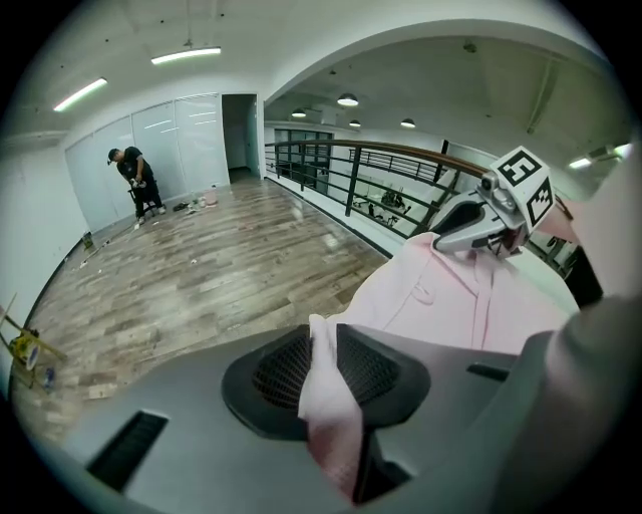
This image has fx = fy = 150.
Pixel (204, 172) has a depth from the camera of 3.05 metres.
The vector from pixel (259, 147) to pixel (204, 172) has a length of 1.61 metres.
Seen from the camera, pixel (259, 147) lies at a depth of 3.48 metres.
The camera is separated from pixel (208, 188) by 3.27 metres.
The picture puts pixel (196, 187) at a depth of 3.06 metres.
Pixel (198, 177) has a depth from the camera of 3.00 metres.
